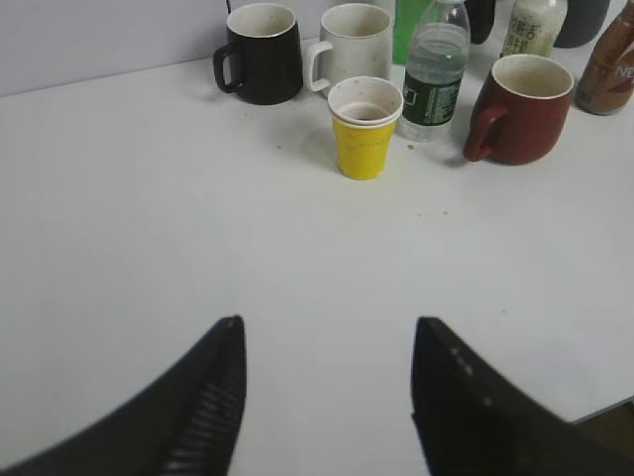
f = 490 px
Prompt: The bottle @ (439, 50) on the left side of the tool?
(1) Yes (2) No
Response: 2

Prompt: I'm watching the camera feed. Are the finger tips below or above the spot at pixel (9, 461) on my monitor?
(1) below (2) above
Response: 2

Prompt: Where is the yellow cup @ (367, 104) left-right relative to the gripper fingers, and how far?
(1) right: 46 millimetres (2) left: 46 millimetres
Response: 1

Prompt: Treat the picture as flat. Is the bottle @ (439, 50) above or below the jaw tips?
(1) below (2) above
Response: 2

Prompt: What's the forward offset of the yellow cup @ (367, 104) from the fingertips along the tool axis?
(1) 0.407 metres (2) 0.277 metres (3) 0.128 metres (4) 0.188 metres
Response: 1

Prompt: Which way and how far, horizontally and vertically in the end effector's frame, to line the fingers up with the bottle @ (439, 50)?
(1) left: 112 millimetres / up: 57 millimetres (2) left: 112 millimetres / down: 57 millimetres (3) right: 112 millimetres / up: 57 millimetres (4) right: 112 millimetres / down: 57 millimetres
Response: 3

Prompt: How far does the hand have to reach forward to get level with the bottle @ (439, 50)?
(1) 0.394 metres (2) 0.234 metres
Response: 1

